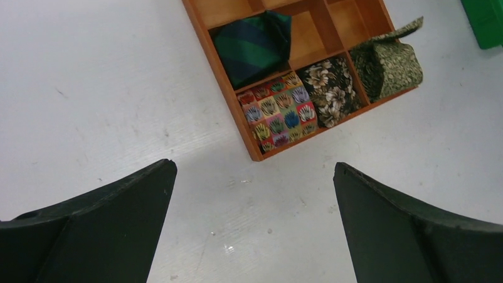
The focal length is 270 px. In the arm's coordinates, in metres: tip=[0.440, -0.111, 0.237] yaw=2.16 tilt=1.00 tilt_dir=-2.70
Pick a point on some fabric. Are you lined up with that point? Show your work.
Fabric: pixel (251, 41)
Spot straight below the gripper: (221, 163)
Gap right in the image ≈ 0.024 m
Gap up in the image ≈ 0.140 m
Image right, in the arm's axes = (cos(yaw), sin(yaw)) = (cos(2.16), sin(2.16)) = (-0.556, 0.831)
Image up, in the arm's axes = (-sin(yaw), cos(yaw)) = (-0.831, -0.556)
Move = gap right × image right + gap up × image up = 0.024 × (-0.556, 0.831) + 0.140 × (-0.831, -0.556) = (-0.130, -0.058) m
New position = tip + move = (0.440, -0.111) + (-0.130, -0.058) = (0.310, -0.169) m
Distance to move = √((-0.130)² + (-0.058)²) = 0.142 m
Lined up (within 0.02 m)? 0.142 ≥ 0.02, so no
